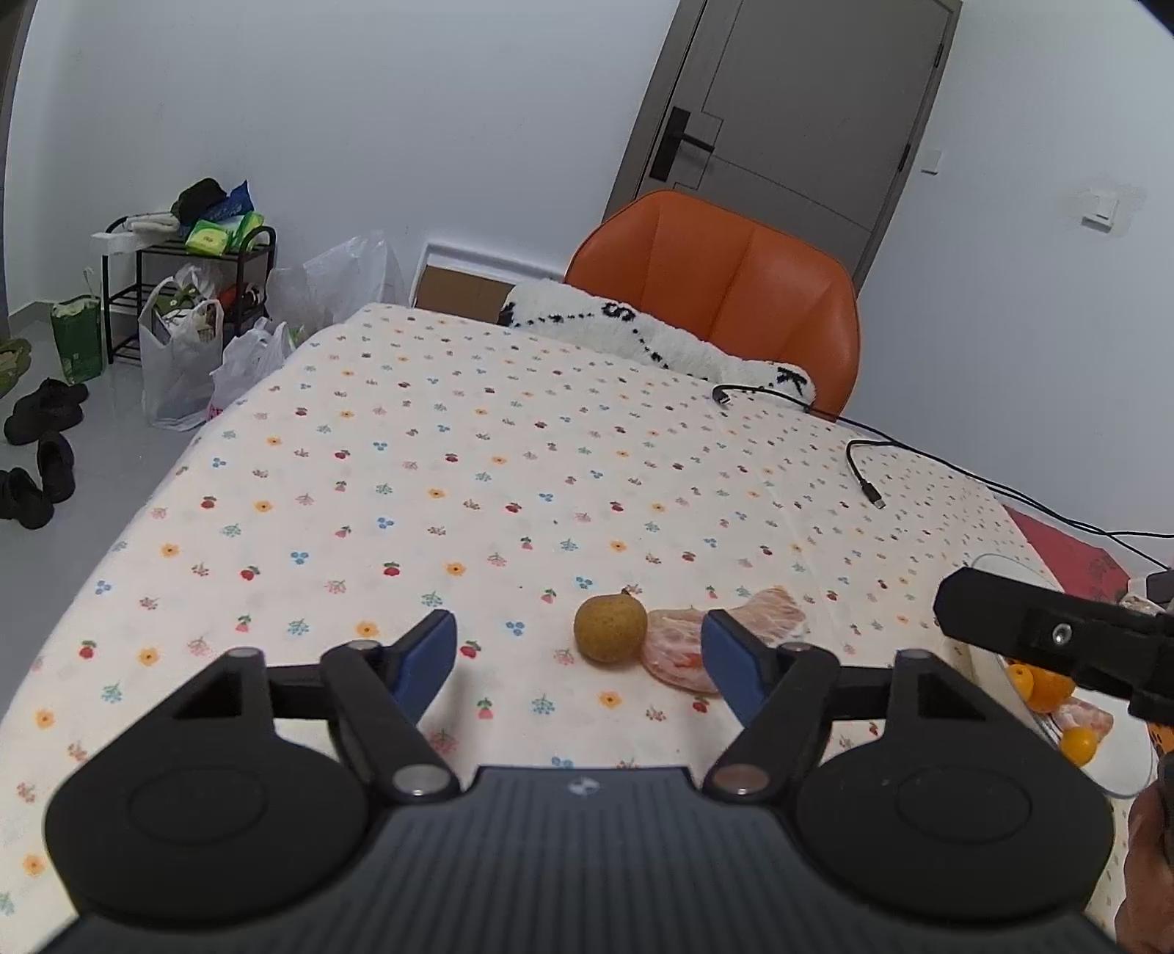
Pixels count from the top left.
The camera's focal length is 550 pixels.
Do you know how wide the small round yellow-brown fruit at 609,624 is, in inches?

1.0

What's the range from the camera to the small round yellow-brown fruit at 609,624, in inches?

7.3

